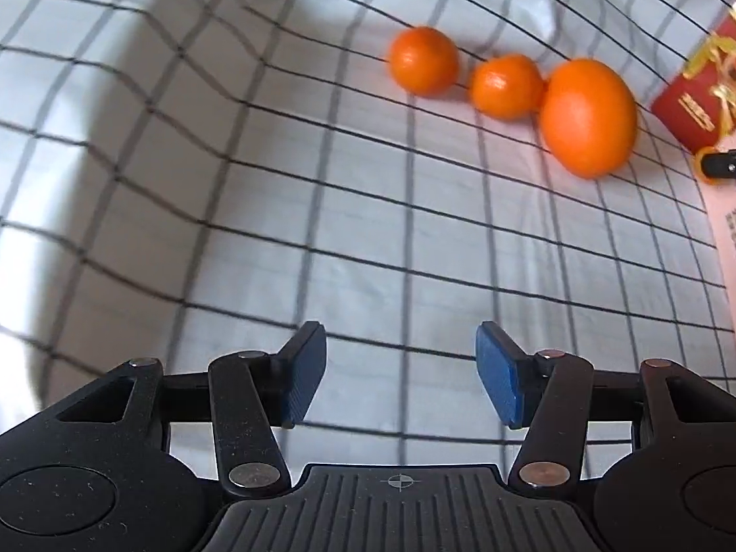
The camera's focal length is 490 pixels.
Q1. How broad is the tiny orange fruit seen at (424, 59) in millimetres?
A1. 44 mm

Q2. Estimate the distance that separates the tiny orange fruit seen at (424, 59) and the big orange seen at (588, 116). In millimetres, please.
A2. 107 mm

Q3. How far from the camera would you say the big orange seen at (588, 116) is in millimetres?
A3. 282 mm

